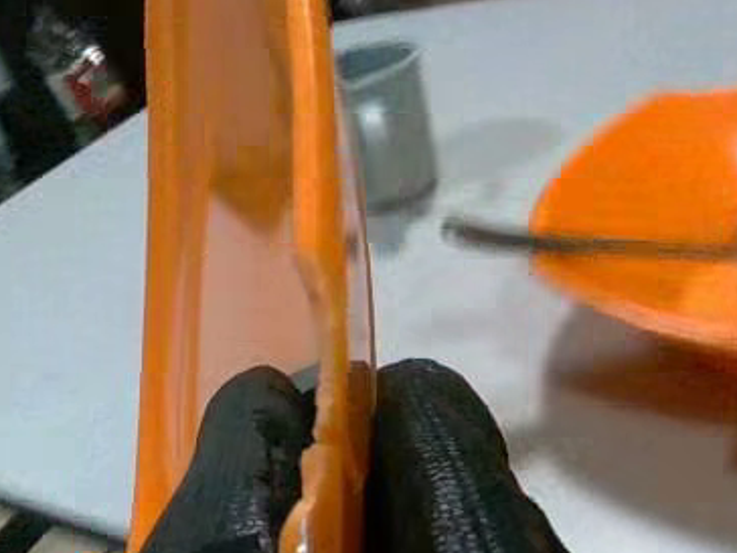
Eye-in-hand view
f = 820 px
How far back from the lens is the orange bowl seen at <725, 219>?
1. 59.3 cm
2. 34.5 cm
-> 2
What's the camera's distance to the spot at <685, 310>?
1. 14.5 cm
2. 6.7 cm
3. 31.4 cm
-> 3
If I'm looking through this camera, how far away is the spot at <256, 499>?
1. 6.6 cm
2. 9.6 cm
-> 1
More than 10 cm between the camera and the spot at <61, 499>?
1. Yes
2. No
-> 1
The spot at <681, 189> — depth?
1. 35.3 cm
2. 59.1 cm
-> 1
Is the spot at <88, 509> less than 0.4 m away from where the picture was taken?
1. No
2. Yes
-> 2
